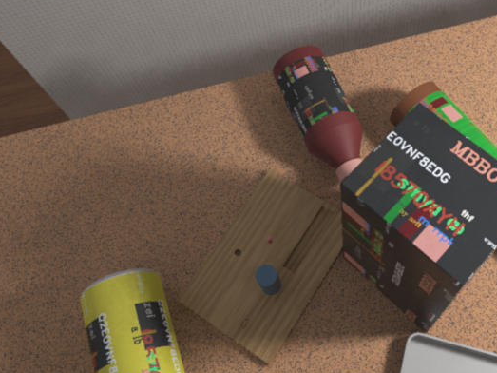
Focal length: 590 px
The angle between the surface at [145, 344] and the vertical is 59 degrees.
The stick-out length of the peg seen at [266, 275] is 0.041 metres.
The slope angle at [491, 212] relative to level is 0 degrees.
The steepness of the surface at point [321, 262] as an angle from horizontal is 0 degrees.
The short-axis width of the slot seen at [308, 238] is 0.014 metres.
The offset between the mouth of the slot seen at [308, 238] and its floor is 0.007 metres.
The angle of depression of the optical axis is 67 degrees.
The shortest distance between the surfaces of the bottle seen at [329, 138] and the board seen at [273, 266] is 0.025 metres.
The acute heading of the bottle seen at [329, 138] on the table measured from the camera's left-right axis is 69 degrees.
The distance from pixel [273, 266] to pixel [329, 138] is 0.139 metres.
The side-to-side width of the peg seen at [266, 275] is 0.020 metres.
